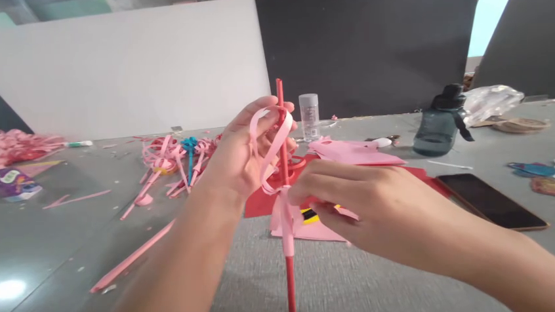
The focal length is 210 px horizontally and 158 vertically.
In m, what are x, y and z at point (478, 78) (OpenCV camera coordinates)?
(0.741, -0.377, 0.730)

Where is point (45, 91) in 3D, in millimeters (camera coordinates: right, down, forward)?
(-1234, -457, 1127)

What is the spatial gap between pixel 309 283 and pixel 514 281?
0.24m

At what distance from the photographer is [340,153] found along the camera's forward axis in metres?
0.58

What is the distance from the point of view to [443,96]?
450 millimetres

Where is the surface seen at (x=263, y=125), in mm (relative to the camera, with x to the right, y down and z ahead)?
(-14, -43, 223)

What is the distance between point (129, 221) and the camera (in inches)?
18.05

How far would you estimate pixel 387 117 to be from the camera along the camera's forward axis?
0.85 meters

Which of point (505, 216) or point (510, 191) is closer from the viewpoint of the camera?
point (505, 216)

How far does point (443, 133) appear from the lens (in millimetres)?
500

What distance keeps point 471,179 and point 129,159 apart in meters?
1.04

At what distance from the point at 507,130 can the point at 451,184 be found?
413mm

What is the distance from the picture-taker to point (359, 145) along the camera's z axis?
0.62 metres

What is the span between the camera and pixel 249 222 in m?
0.41

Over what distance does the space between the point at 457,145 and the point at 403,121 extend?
0.26 meters

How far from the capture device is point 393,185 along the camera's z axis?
0.425ft

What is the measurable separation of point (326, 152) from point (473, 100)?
0.53 meters

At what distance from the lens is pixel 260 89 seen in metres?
0.87

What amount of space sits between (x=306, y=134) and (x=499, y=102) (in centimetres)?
61.1
